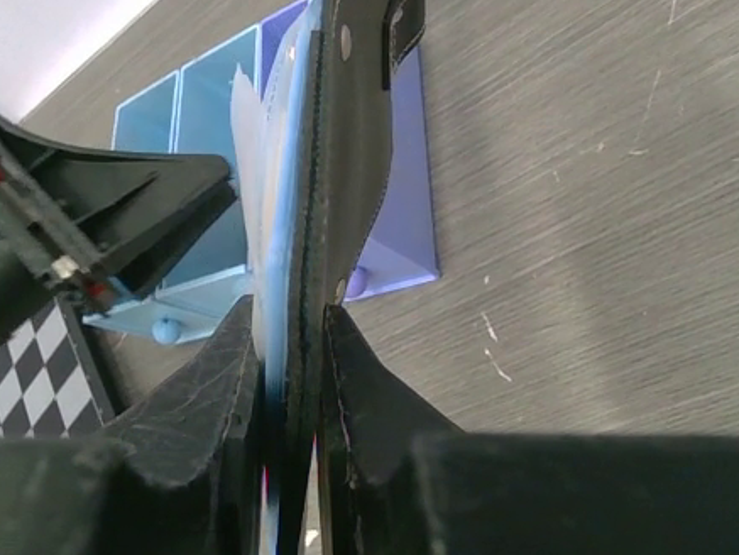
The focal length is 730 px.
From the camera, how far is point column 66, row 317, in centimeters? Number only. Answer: 57.9
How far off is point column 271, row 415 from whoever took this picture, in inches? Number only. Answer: 4.2
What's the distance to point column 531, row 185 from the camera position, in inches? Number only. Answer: 15.2
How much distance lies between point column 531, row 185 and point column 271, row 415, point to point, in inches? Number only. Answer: 12.0
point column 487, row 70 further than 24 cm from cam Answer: Yes.
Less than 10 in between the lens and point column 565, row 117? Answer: No.
